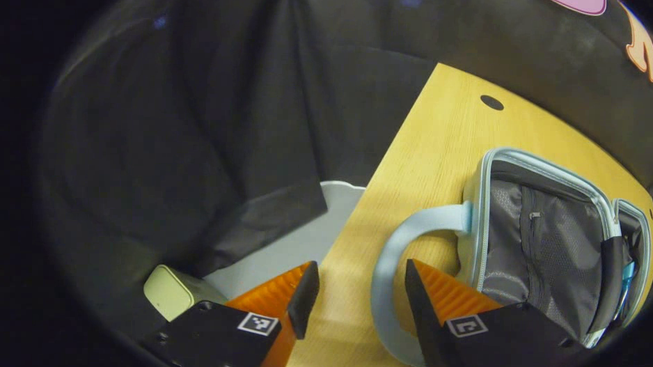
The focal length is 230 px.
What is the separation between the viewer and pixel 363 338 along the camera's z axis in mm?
132

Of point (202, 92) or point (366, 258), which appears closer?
point (366, 258)

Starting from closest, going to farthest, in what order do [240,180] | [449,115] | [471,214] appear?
[471,214] < [449,115] < [240,180]

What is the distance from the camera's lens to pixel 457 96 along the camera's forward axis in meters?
0.33

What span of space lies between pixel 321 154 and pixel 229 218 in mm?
392

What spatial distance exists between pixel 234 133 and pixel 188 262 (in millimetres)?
476

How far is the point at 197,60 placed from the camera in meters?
0.30

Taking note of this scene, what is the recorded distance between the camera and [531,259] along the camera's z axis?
0.12 meters

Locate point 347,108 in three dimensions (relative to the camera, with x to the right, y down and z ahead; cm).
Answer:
(5.4, -24.5, 60.6)

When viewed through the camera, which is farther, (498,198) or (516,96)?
(516,96)

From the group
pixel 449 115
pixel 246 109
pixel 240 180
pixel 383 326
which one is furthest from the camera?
pixel 240 180

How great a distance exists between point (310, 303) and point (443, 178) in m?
0.20

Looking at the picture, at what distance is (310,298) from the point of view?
0.381ft

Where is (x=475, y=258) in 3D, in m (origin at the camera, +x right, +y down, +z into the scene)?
(0.096, 0.059, 0.116)

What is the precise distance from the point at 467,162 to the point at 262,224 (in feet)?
2.21

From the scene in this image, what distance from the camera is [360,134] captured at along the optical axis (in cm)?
67.9

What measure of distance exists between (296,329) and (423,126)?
29.7 centimetres

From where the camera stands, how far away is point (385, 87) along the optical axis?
0.52 m

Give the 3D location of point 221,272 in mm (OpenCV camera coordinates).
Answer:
(-413, 377, 717)

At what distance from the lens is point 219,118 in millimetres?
435

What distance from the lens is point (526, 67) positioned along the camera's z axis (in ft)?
0.89

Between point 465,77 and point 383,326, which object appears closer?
point 383,326

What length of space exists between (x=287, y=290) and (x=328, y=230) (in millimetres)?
746
